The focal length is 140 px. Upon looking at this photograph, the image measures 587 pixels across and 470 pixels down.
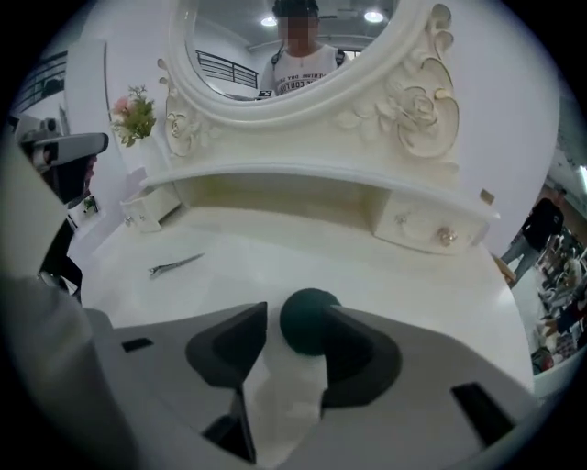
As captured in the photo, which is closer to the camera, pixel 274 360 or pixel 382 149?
pixel 274 360

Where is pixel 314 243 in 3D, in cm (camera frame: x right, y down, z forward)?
(2.4, 1.0, 17.7)

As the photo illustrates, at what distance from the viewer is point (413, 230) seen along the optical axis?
0.146 meters

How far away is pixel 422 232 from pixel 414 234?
1.1 centimetres

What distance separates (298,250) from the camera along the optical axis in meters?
0.170

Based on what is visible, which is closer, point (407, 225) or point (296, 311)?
point (296, 311)

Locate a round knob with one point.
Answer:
[447, 236]

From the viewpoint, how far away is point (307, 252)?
0.547 ft

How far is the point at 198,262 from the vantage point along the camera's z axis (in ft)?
0.518

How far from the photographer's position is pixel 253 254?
16.7cm

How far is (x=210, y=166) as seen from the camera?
0.181 meters

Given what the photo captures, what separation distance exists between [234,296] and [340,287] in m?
0.107

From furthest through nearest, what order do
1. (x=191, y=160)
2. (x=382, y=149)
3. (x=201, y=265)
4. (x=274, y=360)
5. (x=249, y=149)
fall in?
(x=191, y=160) → (x=249, y=149) → (x=382, y=149) → (x=201, y=265) → (x=274, y=360)

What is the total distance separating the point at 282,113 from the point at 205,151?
0.720 ft

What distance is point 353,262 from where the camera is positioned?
0.153 meters

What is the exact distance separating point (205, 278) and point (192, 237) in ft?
0.322

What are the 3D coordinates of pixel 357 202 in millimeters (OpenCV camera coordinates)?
(119, -65, 249)

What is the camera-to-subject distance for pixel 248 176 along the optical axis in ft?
0.933
